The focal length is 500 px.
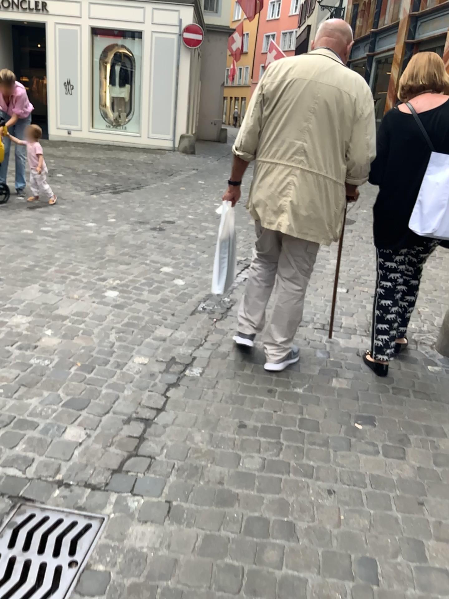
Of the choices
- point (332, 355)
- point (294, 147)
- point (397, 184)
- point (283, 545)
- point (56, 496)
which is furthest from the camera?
point (332, 355)

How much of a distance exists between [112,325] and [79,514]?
144 cm

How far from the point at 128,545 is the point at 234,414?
2.62ft

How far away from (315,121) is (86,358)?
1.59m

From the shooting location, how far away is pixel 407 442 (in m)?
2.06

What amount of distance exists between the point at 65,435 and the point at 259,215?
1265 mm

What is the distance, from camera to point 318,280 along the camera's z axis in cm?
356

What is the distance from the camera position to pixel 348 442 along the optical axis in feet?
6.70

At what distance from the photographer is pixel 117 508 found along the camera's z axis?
65.9 inches

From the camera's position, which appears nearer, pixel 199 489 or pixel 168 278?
pixel 199 489

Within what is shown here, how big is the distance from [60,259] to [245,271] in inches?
74.3

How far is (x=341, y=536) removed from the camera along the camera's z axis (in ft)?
5.22

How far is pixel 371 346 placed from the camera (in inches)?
101

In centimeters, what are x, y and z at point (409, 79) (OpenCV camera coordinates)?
(87, -100, 234)

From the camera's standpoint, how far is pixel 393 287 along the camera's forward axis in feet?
8.42

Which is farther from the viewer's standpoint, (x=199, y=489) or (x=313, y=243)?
(x=313, y=243)

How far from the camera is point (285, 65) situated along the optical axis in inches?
85.0

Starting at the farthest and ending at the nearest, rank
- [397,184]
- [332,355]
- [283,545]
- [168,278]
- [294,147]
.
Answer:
[168,278] > [332,355] > [397,184] > [294,147] > [283,545]

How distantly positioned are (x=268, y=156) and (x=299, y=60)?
0.41 metres

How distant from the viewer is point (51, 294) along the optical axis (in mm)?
3291

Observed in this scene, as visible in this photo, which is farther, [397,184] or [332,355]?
[332,355]

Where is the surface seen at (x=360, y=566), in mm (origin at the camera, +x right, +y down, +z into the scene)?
(407, 815, 1490)

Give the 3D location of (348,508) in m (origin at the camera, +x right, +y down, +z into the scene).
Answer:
(0.42, 0.73, 1.70)
